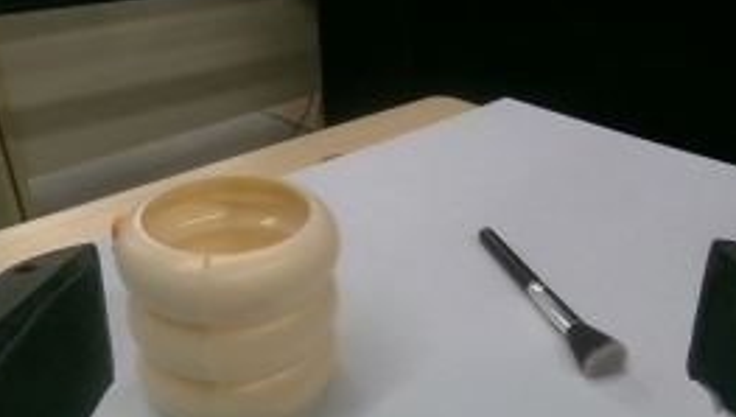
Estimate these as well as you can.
> How long would a straight line from the surface at [267, 99] to the surface at [37, 382] be? Answer in centimetres. A rough figure will do. Spell it out.
one hundred ninety-two centimetres
> Would you say the surface at [37, 382] lies more than 9 centimetres from where the camera is? True or false?
false
> the camera and the surface at [443, 412] less than 61 centimetres apart? True or false?
true
> In this picture, how far from the camera is the surface at [261, 135]? Answer in centimetres. A rough figure will do. Spell it out.
two hundred five centimetres
> Depth estimate for the surface at [144, 281], please. Answer in centimetres. A rough figure will do. Spell it out.
twenty-five centimetres
> Which is nearest the camera out of the surface at [135, 295] and the surface at [267, 99]?
the surface at [135, 295]
> Is it more than 100 centimetres from the camera to the surface at [230, 20]? True or false?
true
> what is distance between the surface at [144, 281] and the surface at [443, 412]
Answer in centimetres. A rough figure will do. Spell it out.
sixteen centimetres
